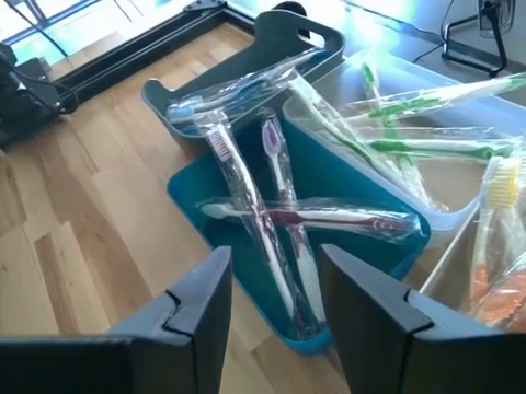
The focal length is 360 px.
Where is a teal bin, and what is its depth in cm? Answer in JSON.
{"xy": [326, 178], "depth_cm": 29.7}
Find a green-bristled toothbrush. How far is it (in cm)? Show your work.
Position in the image: (477, 149)
Edge pixels: (373, 148), (514, 150)
Size in the image = √((514 − 373)² + (150 − 148)²) = 141 px
Actual size ≈ 10.4 cm
Distance = focal length × actual size / size in the image = 360 × 10.4 / 141 = 26.6 cm
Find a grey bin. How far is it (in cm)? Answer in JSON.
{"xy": [277, 44], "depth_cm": 44.5}
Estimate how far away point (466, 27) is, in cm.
180.6
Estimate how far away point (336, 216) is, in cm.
26.3
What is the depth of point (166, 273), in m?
0.334
